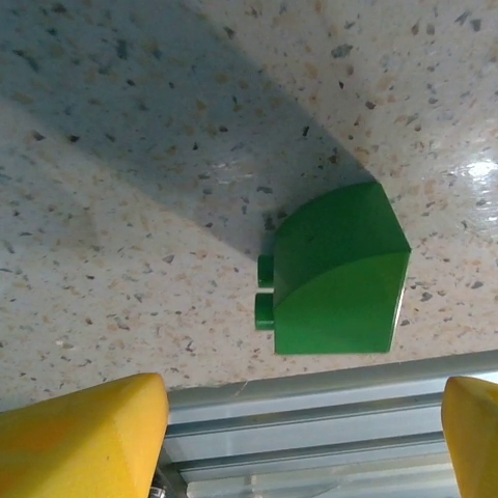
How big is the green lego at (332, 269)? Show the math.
True size ≈ 4.1 cm
Endpoints: (332, 191), (332, 354)
Apparent size = 354 - 191 = 163 px
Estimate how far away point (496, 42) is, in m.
0.088
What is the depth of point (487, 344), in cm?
14.6
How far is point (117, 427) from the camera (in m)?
0.071
